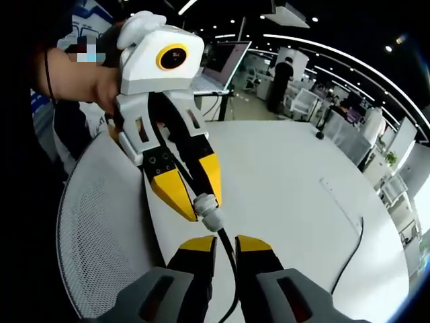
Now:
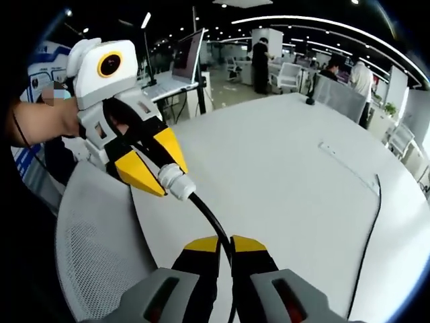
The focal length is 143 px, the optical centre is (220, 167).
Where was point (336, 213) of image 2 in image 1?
[322, 241]
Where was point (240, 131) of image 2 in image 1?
[256, 149]
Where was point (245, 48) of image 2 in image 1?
[268, 62]
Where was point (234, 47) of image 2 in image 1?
[258, 58]
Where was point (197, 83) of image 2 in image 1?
[228, 91]
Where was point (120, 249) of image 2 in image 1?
[128, 237]
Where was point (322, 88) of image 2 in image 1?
[334, 125]
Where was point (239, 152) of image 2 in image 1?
[253, 169]
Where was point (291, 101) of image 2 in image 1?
[304, 131]
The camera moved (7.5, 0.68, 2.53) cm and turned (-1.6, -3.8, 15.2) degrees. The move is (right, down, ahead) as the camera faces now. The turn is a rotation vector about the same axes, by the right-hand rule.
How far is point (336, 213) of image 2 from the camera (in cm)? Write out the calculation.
In image 1: (322, 241)
Lens distortion: too large to triangulate
Depth ≈ 23.9 cm
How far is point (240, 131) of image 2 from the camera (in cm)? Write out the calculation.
In image 1: (256, 149)
Lens distortion: small
Corrected for the turn = (256, 149) rotated by (1.6, 3.8, -15.2) degrees = (260, 134)
Shift in x = 260 − 240 = 20 px
Pixels from centre = 260 − 220 = 40 px
Depth = (focal length × move right − pixels from centre × move ahead) ÷ shift = (143 × 7.5 − 40 × 2.53) ÷ 20 = (1072.5 − 101.2) ÷ 20 = 971.3 ÷ 20 = 48.6 cm
